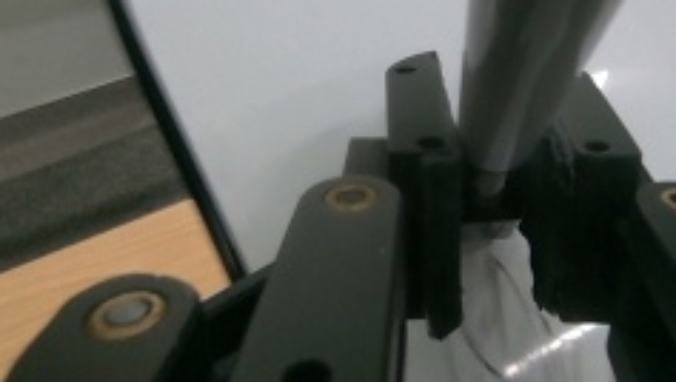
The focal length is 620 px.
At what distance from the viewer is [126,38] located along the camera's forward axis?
114 mm

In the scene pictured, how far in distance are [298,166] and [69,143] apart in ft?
4.79

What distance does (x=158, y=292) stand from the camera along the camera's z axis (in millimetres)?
70

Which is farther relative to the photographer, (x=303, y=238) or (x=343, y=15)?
(x=343, y=15)

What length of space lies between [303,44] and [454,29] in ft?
0.10

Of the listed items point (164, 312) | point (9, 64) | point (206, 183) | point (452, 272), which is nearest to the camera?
point (164, 312)

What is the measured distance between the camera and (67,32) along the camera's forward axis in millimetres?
1395

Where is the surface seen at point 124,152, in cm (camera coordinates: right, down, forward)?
(-45.2, -8.6, 143.0)

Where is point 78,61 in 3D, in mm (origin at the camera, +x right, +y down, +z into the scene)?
(-553, -284, 1443)

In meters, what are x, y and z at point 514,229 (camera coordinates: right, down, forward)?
(0.031, 0.007, 0.106)

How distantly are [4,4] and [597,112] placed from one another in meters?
1.44

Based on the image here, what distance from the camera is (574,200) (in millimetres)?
82

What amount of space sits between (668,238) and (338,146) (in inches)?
2.51

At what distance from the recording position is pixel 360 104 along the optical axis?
11.9cm

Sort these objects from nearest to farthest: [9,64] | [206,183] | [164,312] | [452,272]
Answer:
[164,312] → [452,272] → [206,183] → [9,64]

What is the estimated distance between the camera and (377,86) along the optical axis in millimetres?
120

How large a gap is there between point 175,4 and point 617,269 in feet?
0.29

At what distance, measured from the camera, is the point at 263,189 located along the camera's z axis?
0.11 metres

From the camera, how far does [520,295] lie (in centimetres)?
10.7

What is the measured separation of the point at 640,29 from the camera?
13.3 cm

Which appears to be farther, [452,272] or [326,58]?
[326,58]

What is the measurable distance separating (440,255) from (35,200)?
4.602ft
